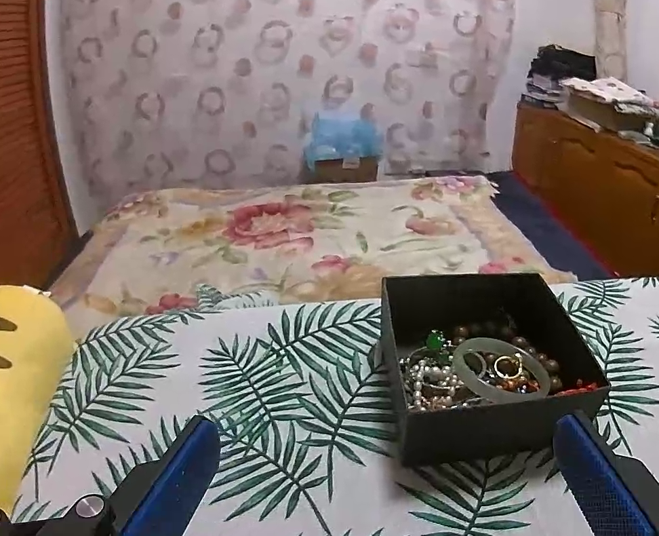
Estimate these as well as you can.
The range from the camera to the point at x=275, y=58 is 185 centimeters.
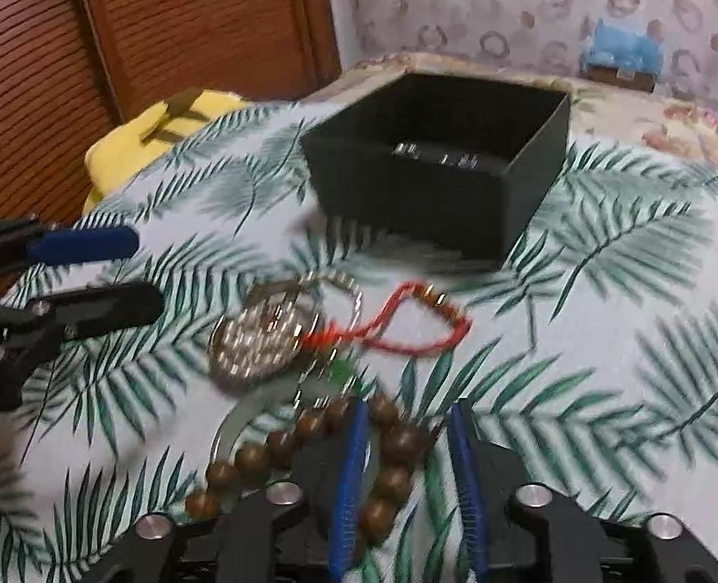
The range from the camera to the point at x=445, y=490 is 14 centimeters.
